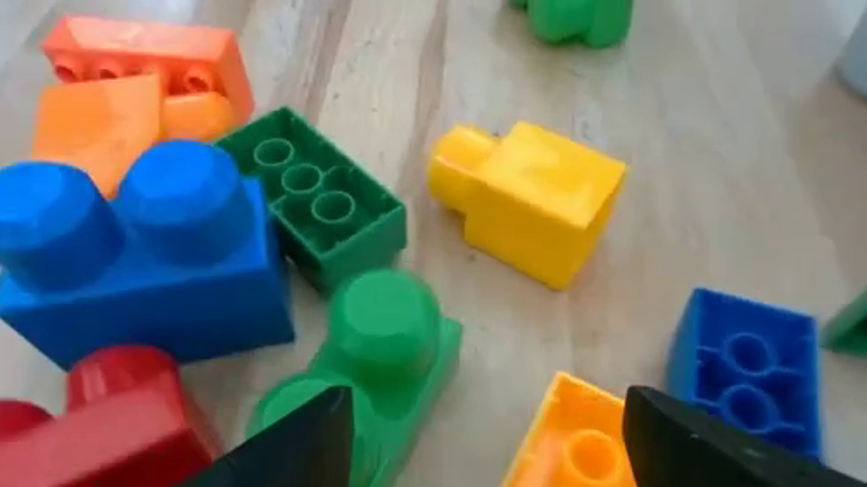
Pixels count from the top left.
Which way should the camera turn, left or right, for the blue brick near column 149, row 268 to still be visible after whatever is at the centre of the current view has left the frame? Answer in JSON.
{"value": "left"}

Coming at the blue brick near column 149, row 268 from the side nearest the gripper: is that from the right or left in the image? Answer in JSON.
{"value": "right"}

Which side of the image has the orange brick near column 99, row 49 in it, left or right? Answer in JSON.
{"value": "left"}

